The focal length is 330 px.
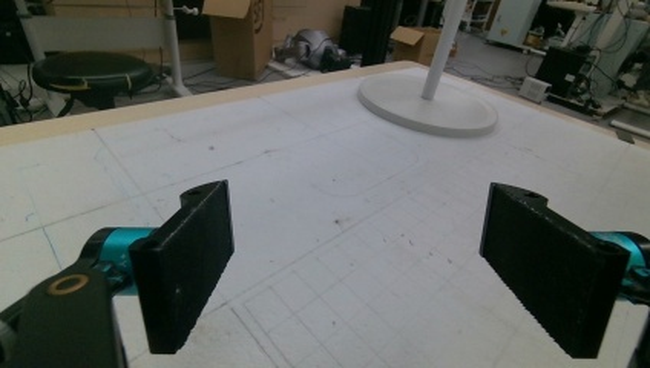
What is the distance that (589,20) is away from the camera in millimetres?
3067

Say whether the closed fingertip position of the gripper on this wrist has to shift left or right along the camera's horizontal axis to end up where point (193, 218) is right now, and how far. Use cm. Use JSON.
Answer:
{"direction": "left", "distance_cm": 4.0}

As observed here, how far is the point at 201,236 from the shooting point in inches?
3.19

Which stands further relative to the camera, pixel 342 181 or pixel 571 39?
pixel 571 39

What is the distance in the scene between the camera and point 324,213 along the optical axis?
0.273m

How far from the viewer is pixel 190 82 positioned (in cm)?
217.1

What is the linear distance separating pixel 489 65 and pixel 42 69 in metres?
3.843

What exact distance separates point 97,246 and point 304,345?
134 millimetres

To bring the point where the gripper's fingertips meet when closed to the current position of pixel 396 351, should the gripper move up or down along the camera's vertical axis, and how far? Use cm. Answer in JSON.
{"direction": "down", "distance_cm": 8.6}

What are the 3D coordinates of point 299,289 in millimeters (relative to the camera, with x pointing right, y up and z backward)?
(-16, -66, -210)

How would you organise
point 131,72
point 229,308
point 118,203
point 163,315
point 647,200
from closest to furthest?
point 163,315
point 229,308
point 118,203
point 647,200
point 131,72

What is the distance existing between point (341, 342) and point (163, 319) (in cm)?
13.8

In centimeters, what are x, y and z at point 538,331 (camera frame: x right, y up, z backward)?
(13.3, -9.2, -20.6)

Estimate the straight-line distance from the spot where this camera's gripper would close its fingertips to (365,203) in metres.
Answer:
0.180

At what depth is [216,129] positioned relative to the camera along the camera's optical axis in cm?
36.7

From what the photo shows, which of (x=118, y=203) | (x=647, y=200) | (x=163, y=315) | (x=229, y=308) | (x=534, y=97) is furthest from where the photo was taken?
(x=534, y=97)

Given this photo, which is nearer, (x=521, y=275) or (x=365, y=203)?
(x=521, y=275)

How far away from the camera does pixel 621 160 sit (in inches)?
17.40

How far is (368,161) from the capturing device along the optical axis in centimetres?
35.2

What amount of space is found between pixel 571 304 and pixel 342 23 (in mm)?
3450

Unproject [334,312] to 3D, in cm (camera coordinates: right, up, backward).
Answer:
(0.6, -7.7, -20.0)

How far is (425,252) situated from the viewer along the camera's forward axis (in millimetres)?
251

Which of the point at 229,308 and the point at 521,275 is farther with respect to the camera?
the point at 229,308

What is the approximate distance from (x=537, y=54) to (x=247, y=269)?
484.8 cm

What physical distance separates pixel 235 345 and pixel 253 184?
0.479 feet

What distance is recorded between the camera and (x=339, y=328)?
19.1 cm

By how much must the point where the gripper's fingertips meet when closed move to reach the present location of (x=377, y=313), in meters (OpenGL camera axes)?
(0.022, -0.071, -0.089)
